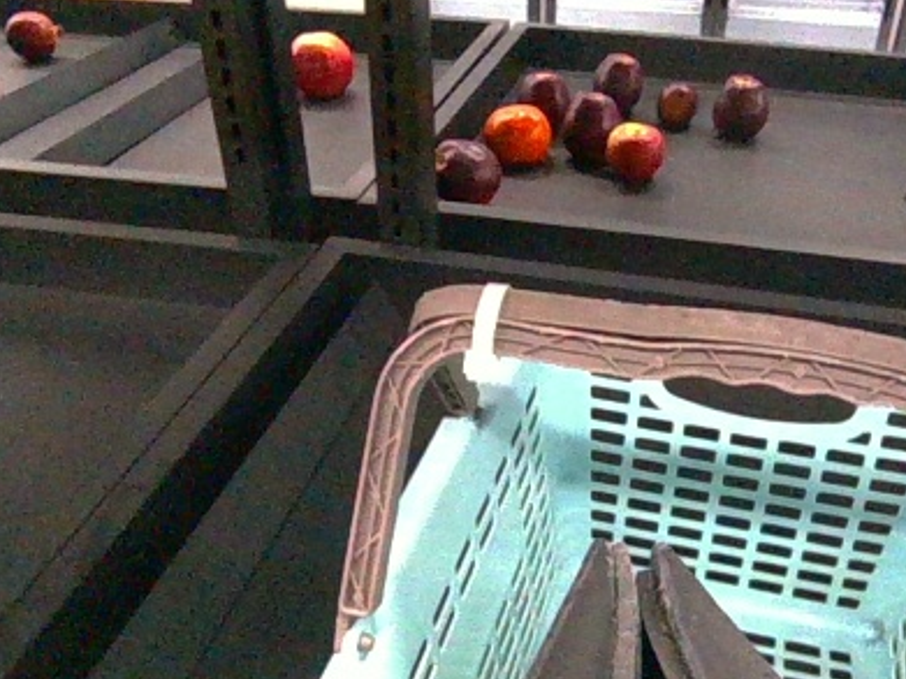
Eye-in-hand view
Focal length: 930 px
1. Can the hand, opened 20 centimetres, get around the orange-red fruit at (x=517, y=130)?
Yes
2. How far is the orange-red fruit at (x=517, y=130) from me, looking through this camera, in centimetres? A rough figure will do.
116 centimetres
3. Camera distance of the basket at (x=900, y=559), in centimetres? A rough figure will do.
53 centimetres
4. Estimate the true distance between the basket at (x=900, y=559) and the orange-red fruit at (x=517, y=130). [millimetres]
787 millimetres
